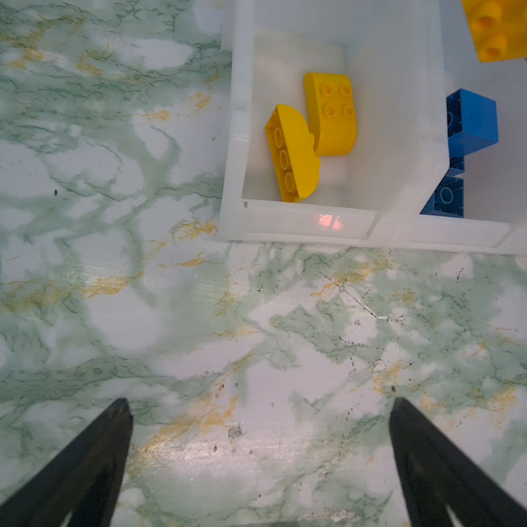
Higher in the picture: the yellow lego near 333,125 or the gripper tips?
the yellow lego near 333,125

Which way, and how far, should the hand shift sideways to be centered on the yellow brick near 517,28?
8.3 centimetres right

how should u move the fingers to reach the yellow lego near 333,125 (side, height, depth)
6.1 centimetres right, 6.3 centimetres up and 18.0 centimetres forward

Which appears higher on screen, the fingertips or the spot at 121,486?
the fingertips

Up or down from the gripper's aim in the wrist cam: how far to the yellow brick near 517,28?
10.3 centimetres up

